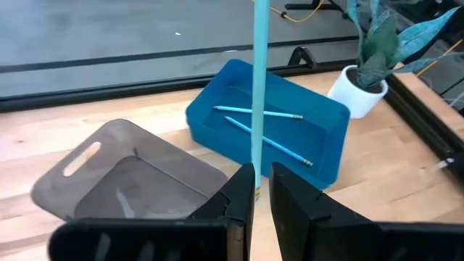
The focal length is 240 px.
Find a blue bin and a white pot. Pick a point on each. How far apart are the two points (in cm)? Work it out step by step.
Blue bin: pixel (312, 136), depth ≈ 47.4 cm
White pot: pixel (345, 93), depth ≈ 49.6 cm
Gap across the image ≈ 12.0 cm
Depth gap = 49.6 − 47.4 = 2.2 cm
Distance = √(gap across the image² + depth gap²) = √(12.0² + 2.2²) = 12.2 cm
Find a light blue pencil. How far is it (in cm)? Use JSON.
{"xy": [278, 146], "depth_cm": 43.9}
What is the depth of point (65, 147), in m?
0.38
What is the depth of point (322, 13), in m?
2.93
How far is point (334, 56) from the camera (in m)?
2.37
